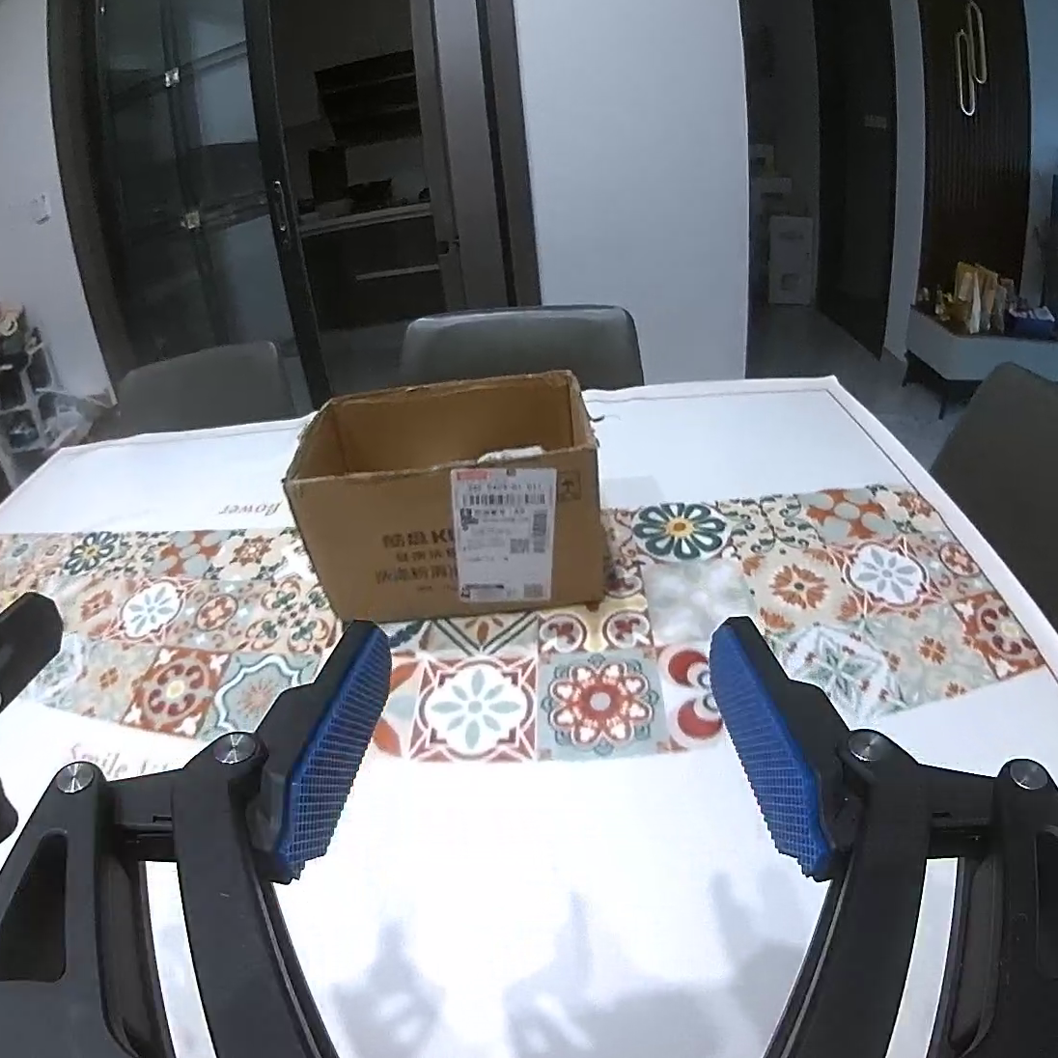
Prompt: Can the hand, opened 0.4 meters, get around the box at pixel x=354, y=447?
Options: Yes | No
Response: Yes

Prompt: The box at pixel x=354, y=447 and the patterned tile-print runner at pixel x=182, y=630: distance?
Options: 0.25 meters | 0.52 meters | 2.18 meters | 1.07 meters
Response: 0.25 meters

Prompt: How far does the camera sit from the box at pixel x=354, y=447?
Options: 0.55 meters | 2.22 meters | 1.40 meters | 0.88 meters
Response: 0.55 meters

